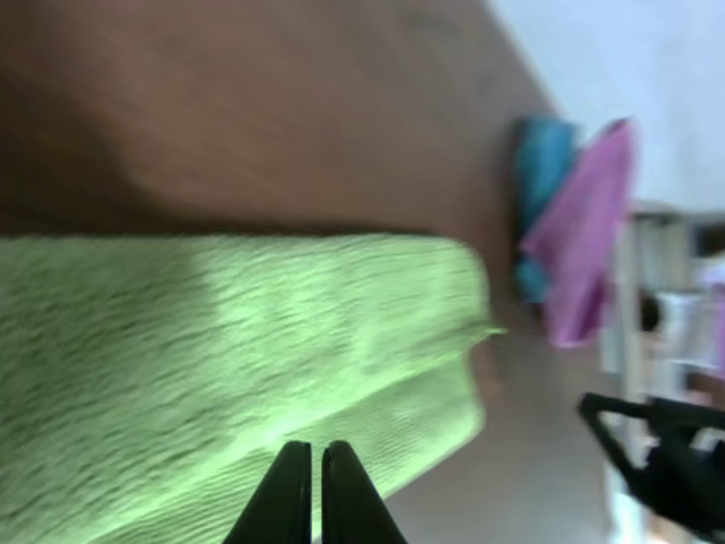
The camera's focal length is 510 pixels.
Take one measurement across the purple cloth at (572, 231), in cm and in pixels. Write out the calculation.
Actual span ≈ 20.8 cm
Endpoints: (550, 341), (590, 148)
Span in the image = √((590 - 550)² + (341 - 148)²) = 197 px
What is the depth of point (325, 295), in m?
0.210
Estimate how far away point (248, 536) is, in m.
0.060
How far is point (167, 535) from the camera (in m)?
0.149
